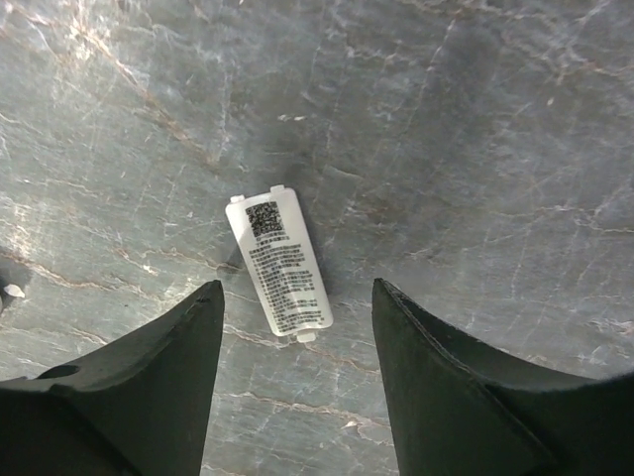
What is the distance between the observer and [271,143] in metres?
0.130

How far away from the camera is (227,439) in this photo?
214 millimetres

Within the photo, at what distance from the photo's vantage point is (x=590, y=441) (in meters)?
0.043

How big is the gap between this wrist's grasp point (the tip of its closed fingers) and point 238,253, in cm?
2.4

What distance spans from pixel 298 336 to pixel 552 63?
0.413ft

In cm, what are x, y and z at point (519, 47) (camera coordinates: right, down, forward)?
(5.5, -5.2, 11.7)

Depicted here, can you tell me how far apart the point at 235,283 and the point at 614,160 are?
5.21 inches

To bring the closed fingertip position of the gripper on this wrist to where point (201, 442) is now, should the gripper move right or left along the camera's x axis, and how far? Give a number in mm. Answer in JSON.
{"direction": "left", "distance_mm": 25}

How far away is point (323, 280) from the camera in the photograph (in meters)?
0.159

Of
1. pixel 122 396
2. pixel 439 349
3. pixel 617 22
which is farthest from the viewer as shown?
pixel 617 22

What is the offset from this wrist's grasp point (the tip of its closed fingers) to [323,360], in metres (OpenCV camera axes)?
(0.010, 0.035, 0.034)

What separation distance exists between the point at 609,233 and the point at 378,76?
3.93 inches

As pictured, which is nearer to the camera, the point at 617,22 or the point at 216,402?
the point at 617,22

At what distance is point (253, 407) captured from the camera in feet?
0.658

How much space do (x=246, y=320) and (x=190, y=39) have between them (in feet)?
0.340

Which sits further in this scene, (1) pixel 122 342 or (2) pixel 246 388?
(2) pixel 246 388

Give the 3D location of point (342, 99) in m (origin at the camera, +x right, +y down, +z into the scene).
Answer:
(0.007, -0.040, 0.124)

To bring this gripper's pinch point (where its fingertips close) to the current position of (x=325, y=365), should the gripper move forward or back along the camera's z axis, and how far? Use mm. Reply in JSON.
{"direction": "forward", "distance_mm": 36}

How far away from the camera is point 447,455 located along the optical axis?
0.074 meters

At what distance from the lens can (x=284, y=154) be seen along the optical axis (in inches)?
5.20

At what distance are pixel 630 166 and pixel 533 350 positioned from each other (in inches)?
3.31

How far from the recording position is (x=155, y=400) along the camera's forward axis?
7.8 cm

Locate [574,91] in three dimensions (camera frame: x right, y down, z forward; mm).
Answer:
(73, -42, 124)

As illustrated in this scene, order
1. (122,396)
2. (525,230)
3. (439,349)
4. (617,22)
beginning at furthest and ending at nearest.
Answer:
(525,230) > (617,22) > (439,349) > (122,396)

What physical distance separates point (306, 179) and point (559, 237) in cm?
9.1

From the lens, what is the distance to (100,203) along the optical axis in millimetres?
139

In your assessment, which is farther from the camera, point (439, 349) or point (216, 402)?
point (216, 402)
